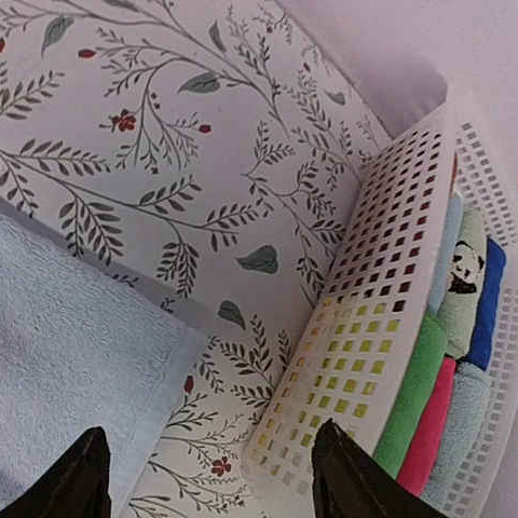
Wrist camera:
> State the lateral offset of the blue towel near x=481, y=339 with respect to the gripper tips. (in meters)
To be in line with the blue towel near x=481, y=339, the fingertips should slide 0.247 meters right.
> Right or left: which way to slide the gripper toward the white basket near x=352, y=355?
To reach the white basket near x=352, y=355, the hand has to go right.
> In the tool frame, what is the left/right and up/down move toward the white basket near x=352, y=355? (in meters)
The sideways and vertical offset from the gripper's axis to the white basket near x=352, y=355 is 0.071 meters right and 0.029 meters down.
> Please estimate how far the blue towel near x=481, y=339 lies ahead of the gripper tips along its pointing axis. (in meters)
The blue towel near x=481, y=339 lies ahead of the gripper tips, along the gripper axis, by 0.142 meters.
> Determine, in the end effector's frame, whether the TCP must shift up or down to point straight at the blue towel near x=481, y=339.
To aim directly at the blue towel near x=481, y=339, the end effector must shift, in its own frame, down.
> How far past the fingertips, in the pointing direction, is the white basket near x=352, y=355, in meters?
Measured along the approach axis, the fingertips are short of the white basket near x=352, y=355 by 0.069 meters.
